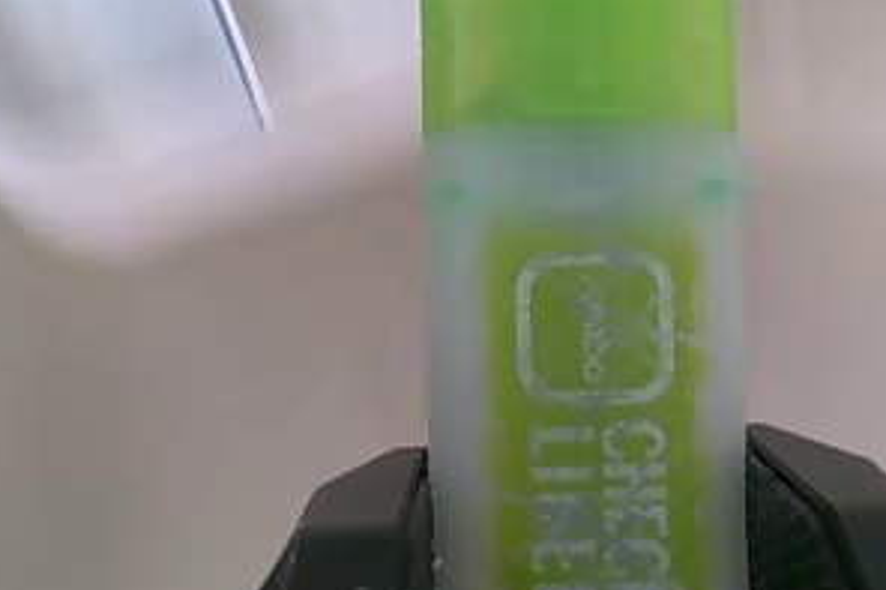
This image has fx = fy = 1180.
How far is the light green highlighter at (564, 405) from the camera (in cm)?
8.8
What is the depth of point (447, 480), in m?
0.09
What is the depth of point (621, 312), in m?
0.09
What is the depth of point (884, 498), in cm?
7.8
